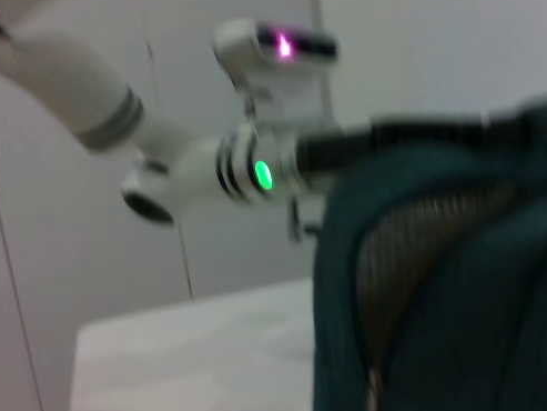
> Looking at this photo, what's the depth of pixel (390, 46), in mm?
about 1208 mm
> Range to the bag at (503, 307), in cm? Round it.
about 27 cm
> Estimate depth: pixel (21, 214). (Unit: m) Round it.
about 1.54 m
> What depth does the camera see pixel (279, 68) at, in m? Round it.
about 0.48 m
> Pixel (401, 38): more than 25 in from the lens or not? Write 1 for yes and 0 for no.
1
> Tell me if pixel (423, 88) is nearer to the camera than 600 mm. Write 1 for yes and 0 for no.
0
